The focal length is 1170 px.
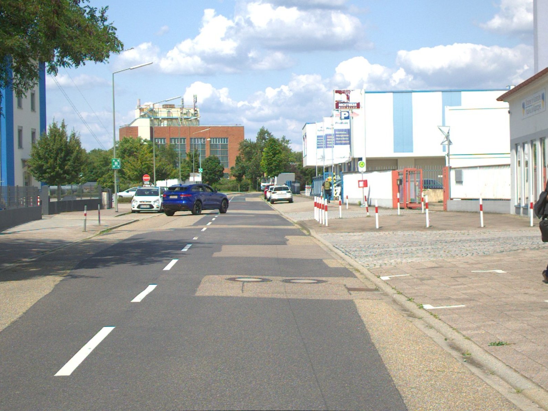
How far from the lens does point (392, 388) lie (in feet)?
29.6

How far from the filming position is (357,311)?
601 inches

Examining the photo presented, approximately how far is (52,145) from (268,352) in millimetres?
67544

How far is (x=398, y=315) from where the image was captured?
14757 mm

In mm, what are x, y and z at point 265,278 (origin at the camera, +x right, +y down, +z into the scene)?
(-137, 1250, 20329)

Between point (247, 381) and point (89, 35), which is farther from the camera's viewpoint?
point (89, 35)

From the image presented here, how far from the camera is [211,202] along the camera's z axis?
62.3 m

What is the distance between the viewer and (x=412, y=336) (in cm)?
1253

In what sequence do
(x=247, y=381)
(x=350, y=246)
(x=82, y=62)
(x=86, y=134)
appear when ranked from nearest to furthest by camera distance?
(x=247, y=381)
(x=82, y=62)
(x=350, y=246)
(x=86, y=134)

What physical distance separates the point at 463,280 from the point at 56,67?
36.8 ft

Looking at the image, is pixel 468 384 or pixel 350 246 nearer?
pixel 468 384

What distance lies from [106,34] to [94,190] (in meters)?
49.0

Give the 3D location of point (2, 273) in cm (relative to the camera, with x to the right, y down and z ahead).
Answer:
(-537, 134, 2317)

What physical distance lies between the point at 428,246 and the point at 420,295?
11807 millimetres

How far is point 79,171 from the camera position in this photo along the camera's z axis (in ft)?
251

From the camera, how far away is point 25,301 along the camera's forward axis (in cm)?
1676

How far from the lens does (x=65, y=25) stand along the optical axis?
21.0m

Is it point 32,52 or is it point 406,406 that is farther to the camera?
point 32,52

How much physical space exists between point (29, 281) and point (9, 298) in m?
3.33

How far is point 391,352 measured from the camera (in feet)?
36.4

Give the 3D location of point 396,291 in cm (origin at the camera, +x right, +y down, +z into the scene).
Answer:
(188, 131, 1806)

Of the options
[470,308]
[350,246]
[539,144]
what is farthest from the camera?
[539,144]

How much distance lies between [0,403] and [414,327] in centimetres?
622
